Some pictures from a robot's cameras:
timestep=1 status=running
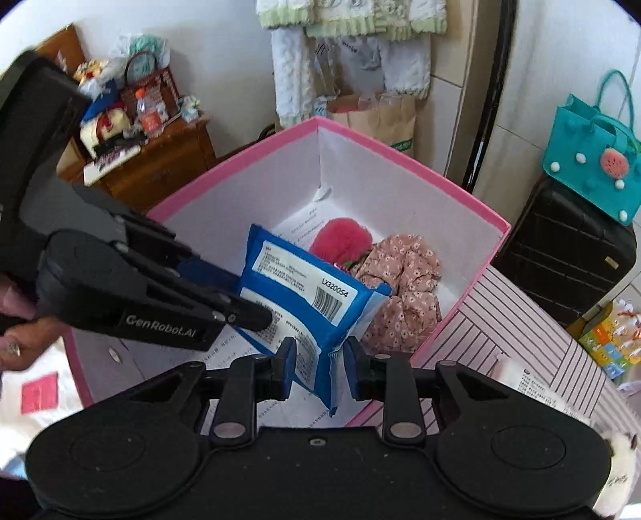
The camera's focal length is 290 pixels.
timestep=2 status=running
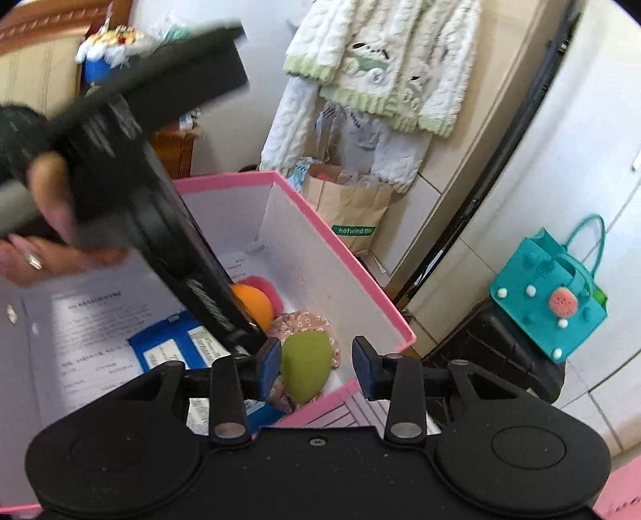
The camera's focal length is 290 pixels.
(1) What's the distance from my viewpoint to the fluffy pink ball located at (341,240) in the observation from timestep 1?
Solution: Estimated at 0.251m.
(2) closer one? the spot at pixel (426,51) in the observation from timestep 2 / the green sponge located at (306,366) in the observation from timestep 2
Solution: The green sponge located at (306,366) in the observation from timestep 2 sits closer.
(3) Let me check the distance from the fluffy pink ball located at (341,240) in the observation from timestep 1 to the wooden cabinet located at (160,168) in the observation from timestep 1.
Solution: The distance is about 0.864m.
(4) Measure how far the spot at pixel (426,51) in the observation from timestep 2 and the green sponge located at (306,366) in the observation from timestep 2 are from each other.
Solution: roughly 0.898m
